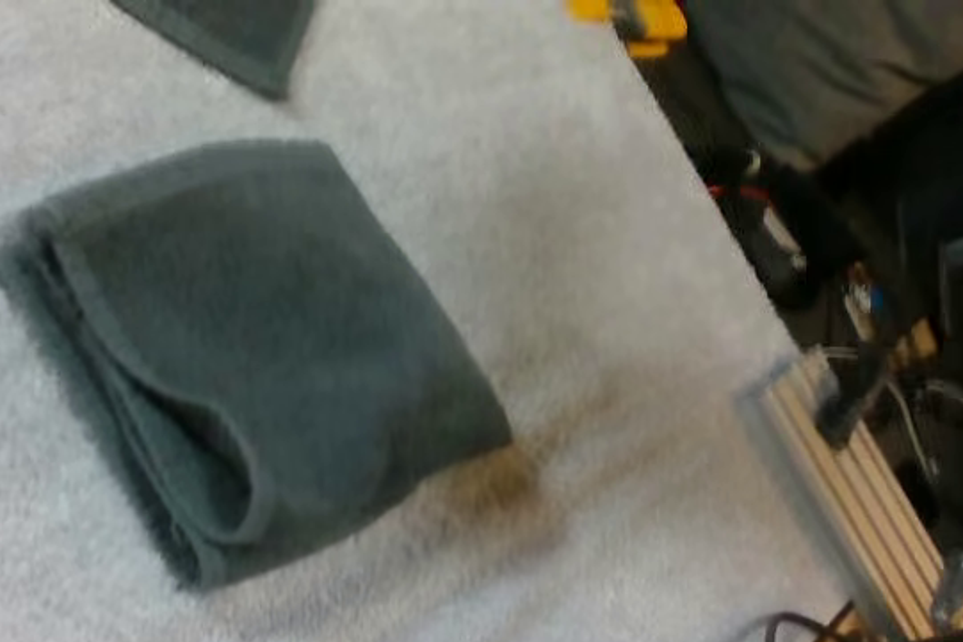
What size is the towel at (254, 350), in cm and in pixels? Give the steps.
True size ~ 14.2 cm
Edges: (142, 167), (361, 525)
Apparent size = sqrt((361 - 142)**2 + (525 - 167)**2) = 420 px
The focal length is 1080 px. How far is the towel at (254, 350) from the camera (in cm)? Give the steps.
Depth = focal length * true size / apparent size = 1080 * 14.2 / 420 = 36.5 cm
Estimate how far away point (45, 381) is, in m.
0.346
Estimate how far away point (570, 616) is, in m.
0.454
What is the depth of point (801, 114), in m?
1.226
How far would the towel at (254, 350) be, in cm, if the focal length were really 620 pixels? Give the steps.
Depth = focal length * true size / apparent size = 620 * 14.2 / 420 = 21.0 cm
